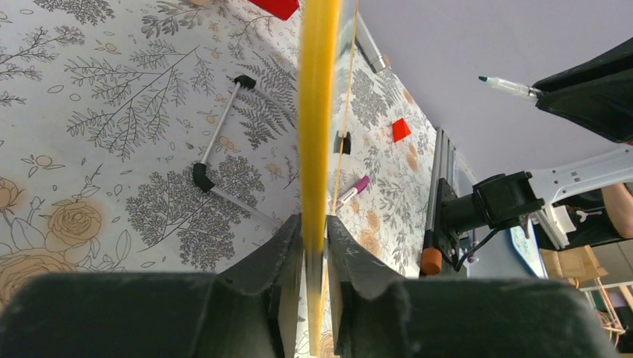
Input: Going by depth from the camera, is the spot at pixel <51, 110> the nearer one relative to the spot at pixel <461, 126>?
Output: Yes.
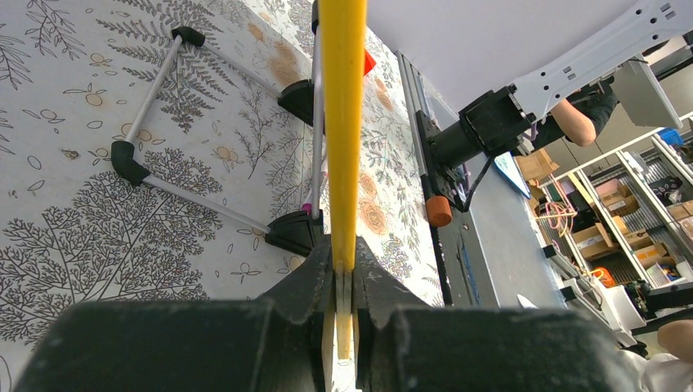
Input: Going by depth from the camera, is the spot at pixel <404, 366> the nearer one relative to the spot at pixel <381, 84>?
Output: Yes.
